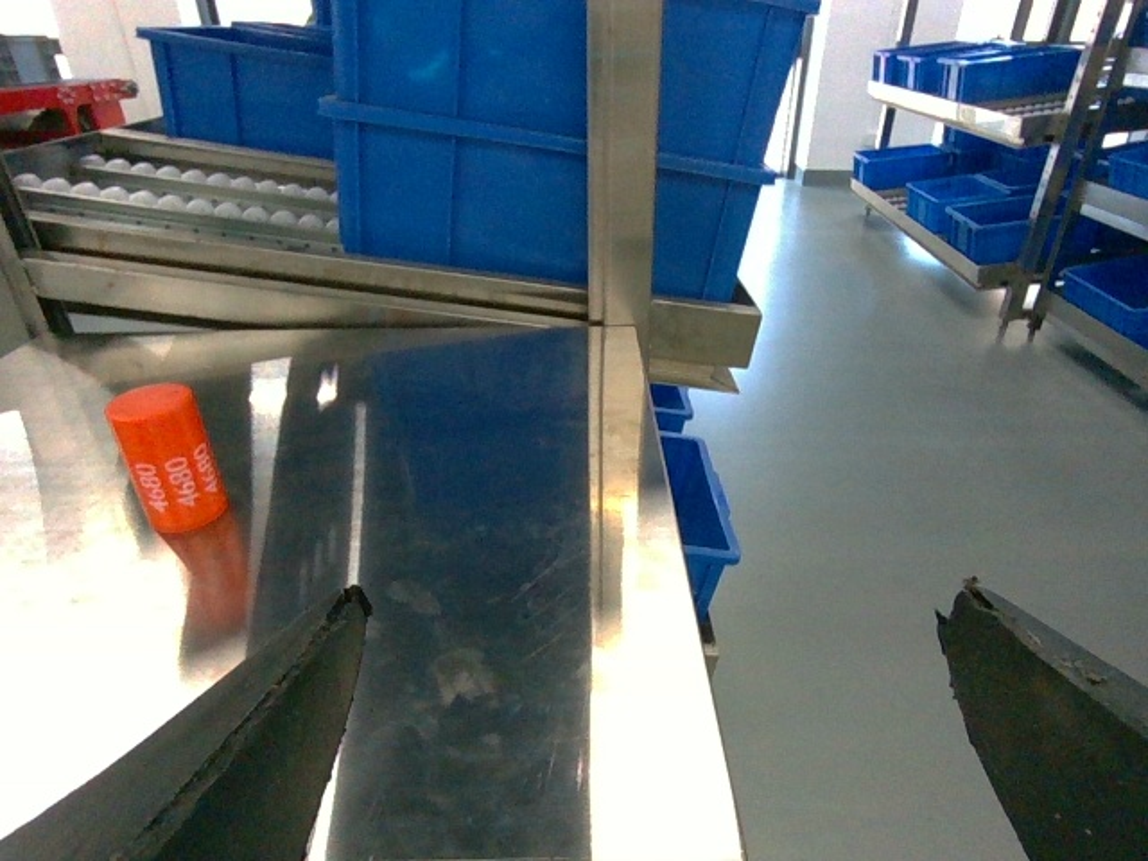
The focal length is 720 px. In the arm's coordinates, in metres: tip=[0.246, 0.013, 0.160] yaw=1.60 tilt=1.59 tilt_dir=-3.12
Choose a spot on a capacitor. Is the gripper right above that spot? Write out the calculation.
Capacitor: pixel (167, 460)
Where the gripper would land: below the image
Error right in the image: about -0.259 m
Error up in the image: about 0.287 m
Image right, in the arm's axes = (cos(yaw), sin(yaw)) = (cos(1.60), sin(1.60)) = (-0.029, 1.000)
Image up, in the arm's axes = (-sin(yaw), cos(yaw)) = (-1.000, -0.029)
Move = error right * image right + error up * image up = -0.259 * (-0.029, 1.000) + 0.287 * (-1.000, -0.029) = (-0.279, -0.267) m
Target = tip + move = (0.246, 0.013) + (-0.279, -0.267) = (-0.033, -0.254) m
Length of the move = sqrt((-0.279)^2 + (-0.267)^2) = 0.386 m
Lined up (within 0.02 m)? 0.386 >= 0.02, so no
